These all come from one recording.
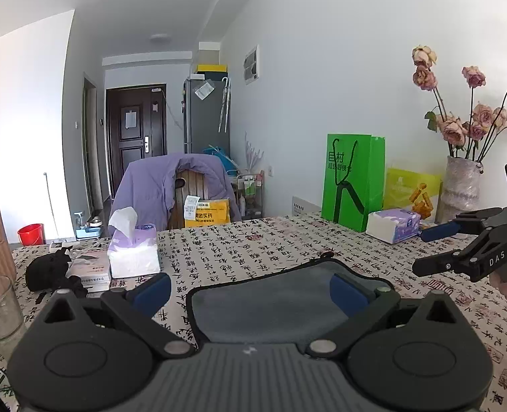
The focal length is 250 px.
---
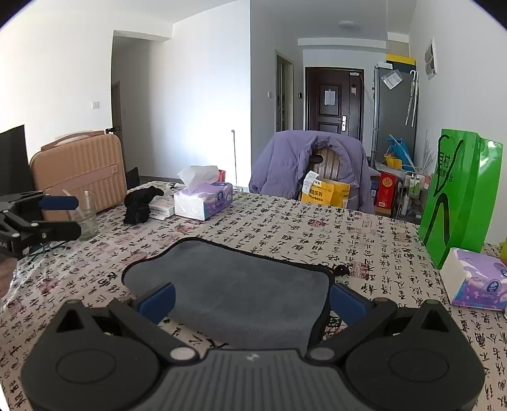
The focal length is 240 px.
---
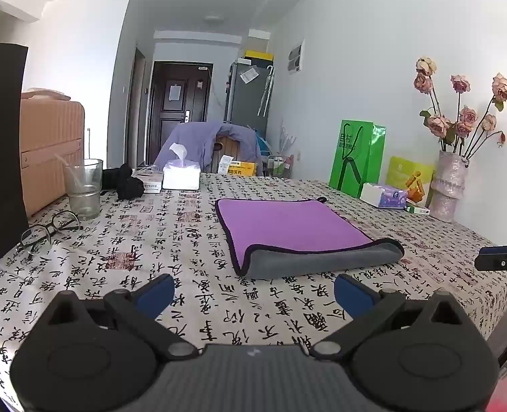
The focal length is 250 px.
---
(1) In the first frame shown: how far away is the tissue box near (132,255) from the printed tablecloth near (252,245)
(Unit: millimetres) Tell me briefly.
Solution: I get 284 millimetres.
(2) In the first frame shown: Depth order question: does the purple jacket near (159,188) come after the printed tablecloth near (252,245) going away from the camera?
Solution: Yes
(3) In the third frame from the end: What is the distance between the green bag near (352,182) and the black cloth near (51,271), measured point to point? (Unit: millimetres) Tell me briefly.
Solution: It's about 764 millimetres.
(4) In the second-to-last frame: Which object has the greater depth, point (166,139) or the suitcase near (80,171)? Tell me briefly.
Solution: Point (166,139) is the more distant one.
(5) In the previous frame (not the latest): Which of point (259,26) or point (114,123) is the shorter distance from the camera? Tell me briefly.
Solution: Looks like point (259,26).
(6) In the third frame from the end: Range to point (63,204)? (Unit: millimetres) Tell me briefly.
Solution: Approximately 2159 millimetres.
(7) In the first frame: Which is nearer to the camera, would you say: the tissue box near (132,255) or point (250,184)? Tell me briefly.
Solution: Looks like the tissue box near (132,255).
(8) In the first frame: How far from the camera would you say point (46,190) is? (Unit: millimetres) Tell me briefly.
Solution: Estimated at 2033 millimetres.
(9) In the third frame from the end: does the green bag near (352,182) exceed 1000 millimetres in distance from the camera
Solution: No
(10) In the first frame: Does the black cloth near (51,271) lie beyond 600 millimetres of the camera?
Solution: No
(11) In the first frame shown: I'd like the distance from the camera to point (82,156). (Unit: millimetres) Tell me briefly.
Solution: Point (82,156) sits about 2773 millimetres away.
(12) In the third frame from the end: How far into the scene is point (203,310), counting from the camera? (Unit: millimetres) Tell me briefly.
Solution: 332 millimetres from the camera.
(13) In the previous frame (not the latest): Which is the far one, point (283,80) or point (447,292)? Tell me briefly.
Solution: That would be point (283,80).
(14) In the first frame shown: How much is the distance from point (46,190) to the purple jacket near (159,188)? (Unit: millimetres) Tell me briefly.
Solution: About 2108 millimetres, straight-line.
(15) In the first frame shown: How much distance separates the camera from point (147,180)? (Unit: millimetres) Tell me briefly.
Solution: Depth: 1012 millimetres.
